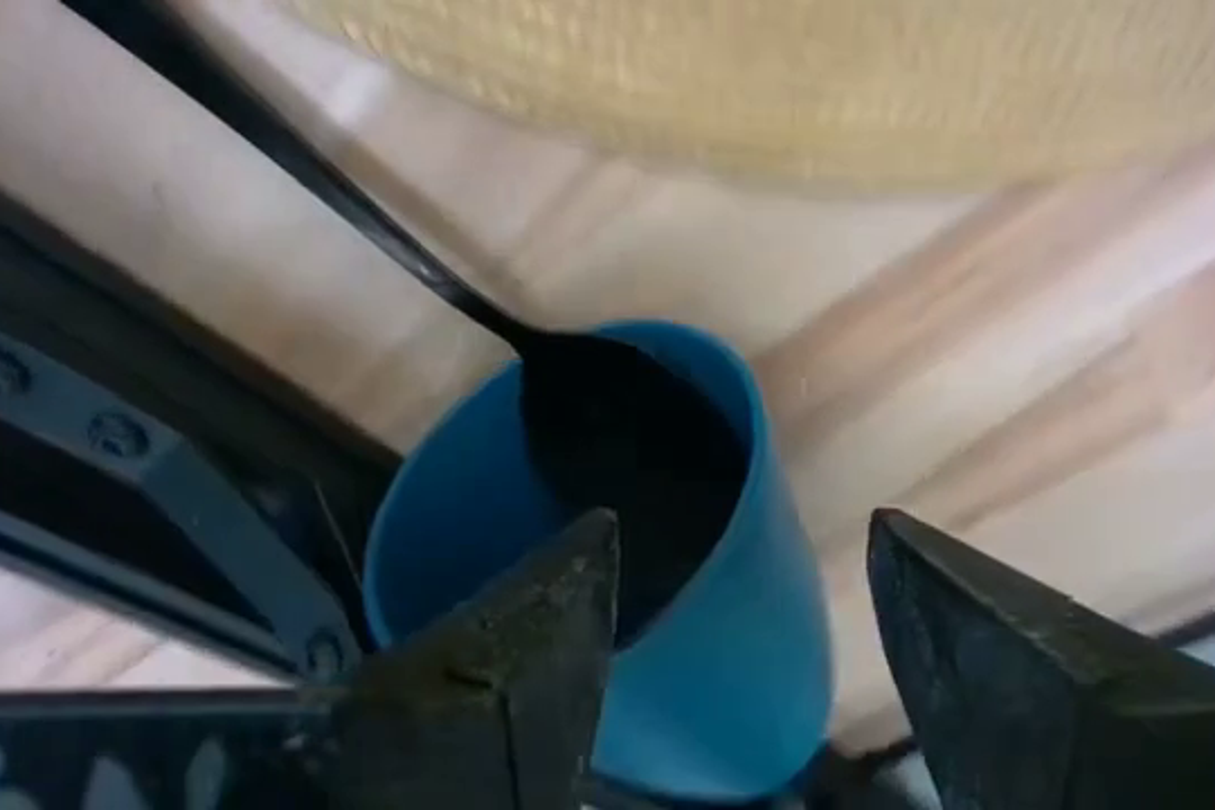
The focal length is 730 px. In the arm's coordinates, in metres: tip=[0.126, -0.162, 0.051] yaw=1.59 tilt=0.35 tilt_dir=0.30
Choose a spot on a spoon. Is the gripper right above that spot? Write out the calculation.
Spoon: pixel (635, 448)
Going straight down, the gripper lands at: (704, 350)
Offset right in the image ≈ -0.014 m
Offset up in the image ≈ -0.021 m
Image right, in the arm's axes = (cos(yaw), sin(yaw)) = (cos(1.59), sin(1.59)) = (-0.019, 1.000)
Image up, in the arm's axes = (-sin(yaw), cos(yaw)) = (-1.000, -0.019)
Move = offset right · image right + offset up · image up = -0.014 · (-0.019, 1.000) + (-0.021) · (-1.000, -0.019) = (0.021, -0.014) m
Goal = tip + move = (0.126, -0.162) + (0.021, -0.014) = (0.147, -0.176) m
Length of the move = √(0.021² + (-0.014)²) = 0.025 m
Lined up (within 0.02 m)? 0.025 ≥ 0.02, so no
